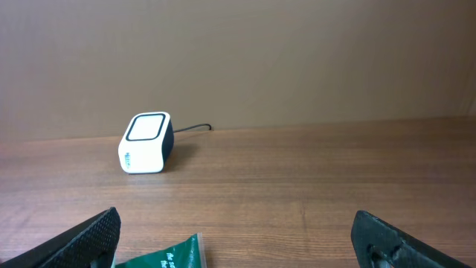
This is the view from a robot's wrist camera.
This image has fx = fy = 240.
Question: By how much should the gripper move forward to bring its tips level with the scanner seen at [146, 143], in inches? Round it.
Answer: 14 inches.

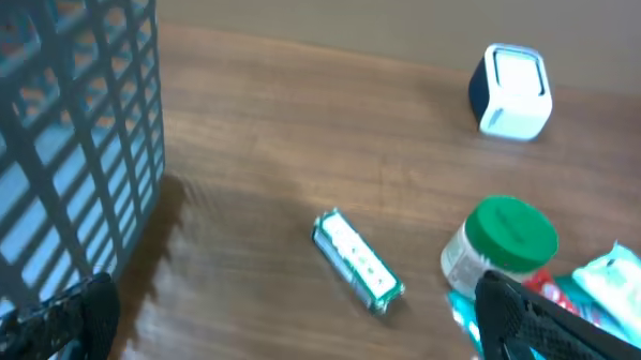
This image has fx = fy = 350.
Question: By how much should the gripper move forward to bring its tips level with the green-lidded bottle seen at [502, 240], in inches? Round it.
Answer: 6 inches.

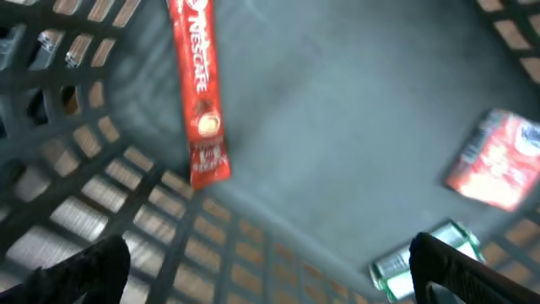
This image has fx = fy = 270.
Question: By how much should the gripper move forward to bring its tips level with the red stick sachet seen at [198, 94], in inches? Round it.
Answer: 5 inches.

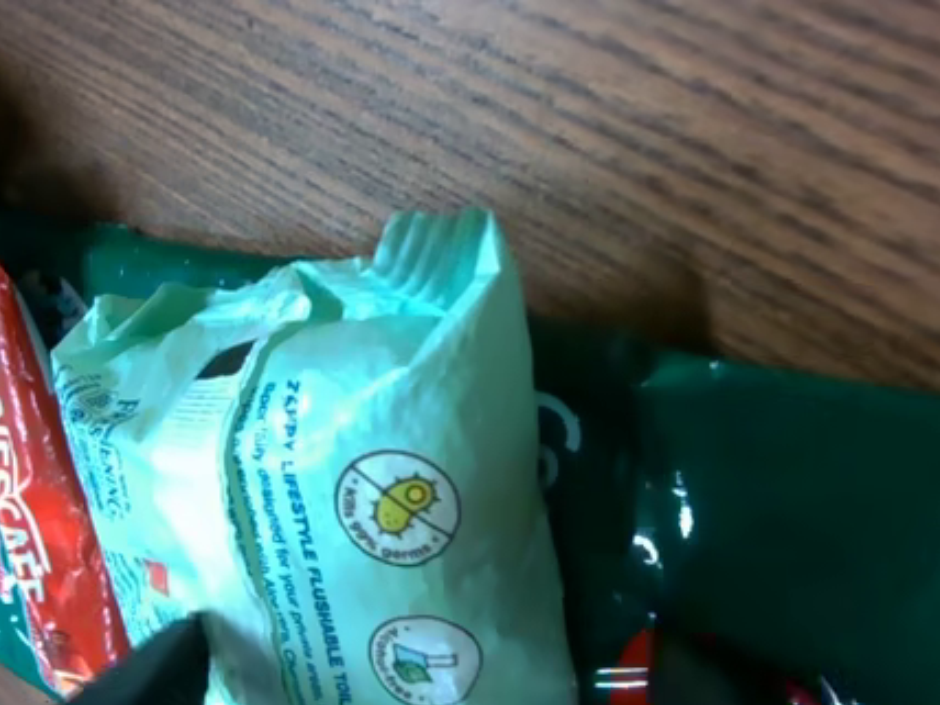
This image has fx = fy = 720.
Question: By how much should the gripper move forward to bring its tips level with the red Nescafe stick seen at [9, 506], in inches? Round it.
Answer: 2 inches.

